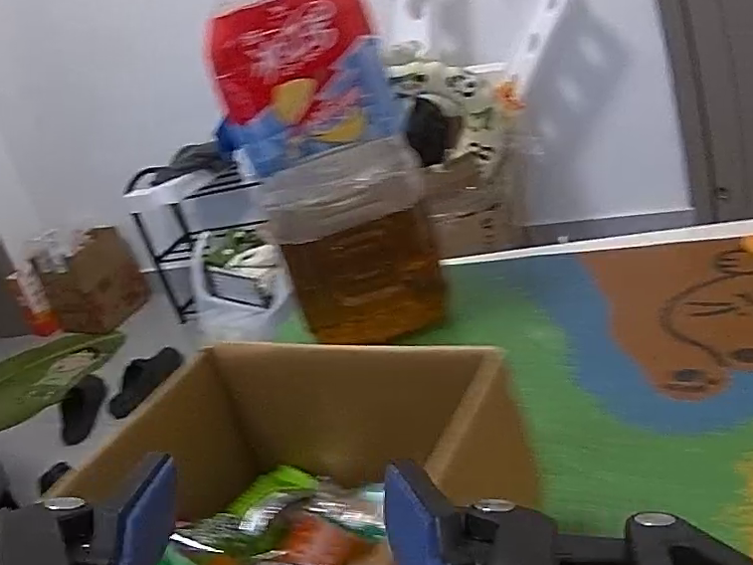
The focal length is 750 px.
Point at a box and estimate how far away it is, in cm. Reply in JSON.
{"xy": [97, 286], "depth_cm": 256.8}
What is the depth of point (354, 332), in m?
0.498
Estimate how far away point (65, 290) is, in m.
2.589
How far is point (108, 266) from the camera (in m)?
2.604
